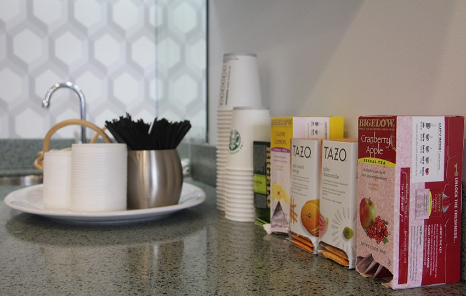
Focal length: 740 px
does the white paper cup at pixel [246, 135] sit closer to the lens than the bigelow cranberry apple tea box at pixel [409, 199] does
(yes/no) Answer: no
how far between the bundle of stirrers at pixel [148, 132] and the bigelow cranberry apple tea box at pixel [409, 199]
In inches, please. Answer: 17.6 inches
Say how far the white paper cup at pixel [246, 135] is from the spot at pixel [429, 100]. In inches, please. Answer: 11.3 inches
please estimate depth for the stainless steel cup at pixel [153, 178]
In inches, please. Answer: 42.1 inches
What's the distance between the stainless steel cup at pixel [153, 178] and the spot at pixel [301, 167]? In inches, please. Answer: 10.1 inches
